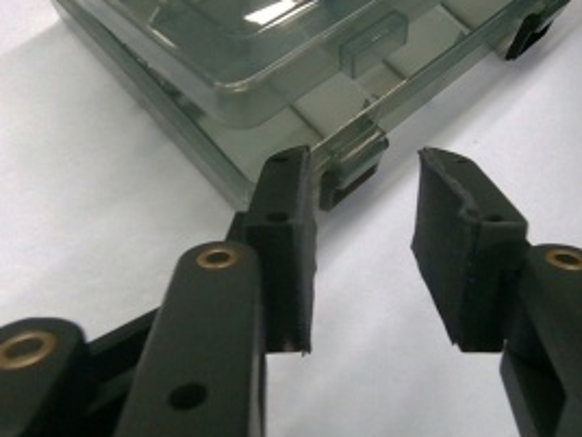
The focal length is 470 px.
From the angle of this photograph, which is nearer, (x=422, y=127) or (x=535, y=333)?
(x=535, y=333)

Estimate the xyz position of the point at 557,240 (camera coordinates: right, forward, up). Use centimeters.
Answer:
(10.6, 17.8, -0.9)

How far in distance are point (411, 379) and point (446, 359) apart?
1.5cm

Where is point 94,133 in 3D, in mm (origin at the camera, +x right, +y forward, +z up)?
(-73, 186, 32)

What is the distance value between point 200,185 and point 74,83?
6.6 centimetres

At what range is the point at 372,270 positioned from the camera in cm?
17.0

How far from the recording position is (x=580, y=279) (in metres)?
0.070

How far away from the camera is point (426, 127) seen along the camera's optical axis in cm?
19.4

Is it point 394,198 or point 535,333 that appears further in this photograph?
point 394,198

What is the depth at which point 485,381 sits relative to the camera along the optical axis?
0.157 metres

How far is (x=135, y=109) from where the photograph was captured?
0.190m

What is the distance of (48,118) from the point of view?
18.7 centimetres

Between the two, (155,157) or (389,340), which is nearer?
(389,340)

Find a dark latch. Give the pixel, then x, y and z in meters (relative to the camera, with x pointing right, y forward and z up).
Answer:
(352, 168), at (0.021, 0.155, 0.016)

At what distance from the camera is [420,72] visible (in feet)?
0.523

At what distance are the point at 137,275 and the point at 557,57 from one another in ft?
0.682

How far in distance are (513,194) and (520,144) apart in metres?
0.025

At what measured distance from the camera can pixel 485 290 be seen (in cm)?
8.3
